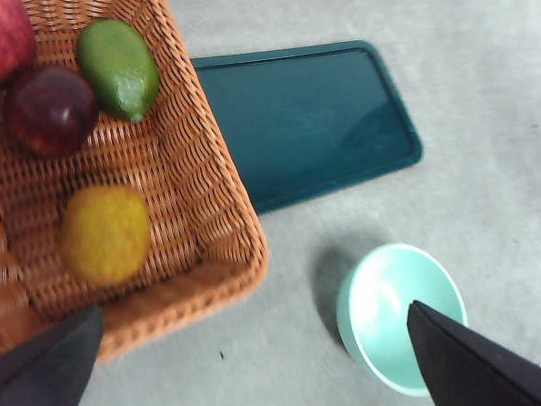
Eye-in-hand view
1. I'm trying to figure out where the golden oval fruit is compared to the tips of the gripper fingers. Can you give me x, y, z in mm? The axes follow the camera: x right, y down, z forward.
(-101, -17, 150)
